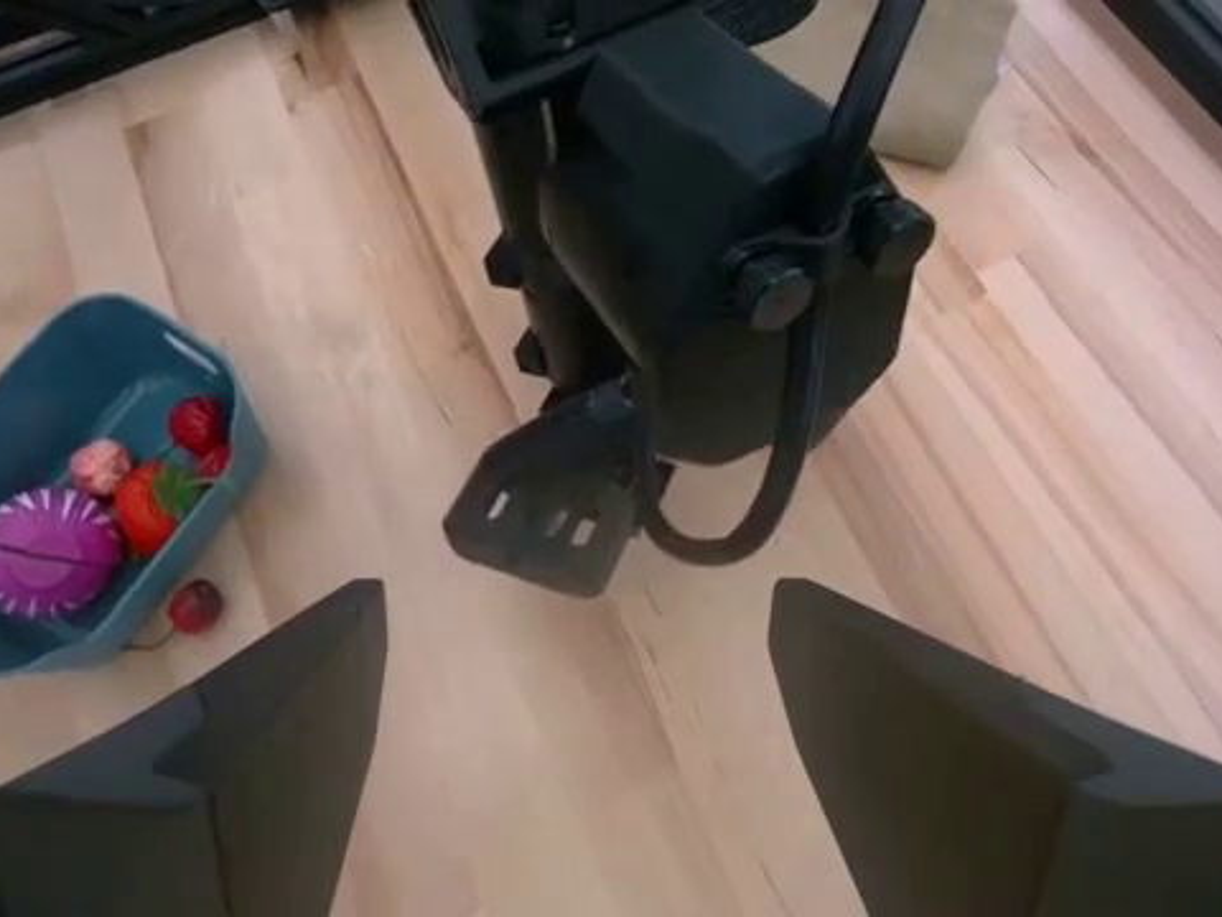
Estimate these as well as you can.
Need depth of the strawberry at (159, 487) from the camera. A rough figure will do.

around 14 inches

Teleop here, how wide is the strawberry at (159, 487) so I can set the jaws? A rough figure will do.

around 1 inch

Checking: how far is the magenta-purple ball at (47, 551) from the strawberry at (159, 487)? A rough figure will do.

around 2 inches

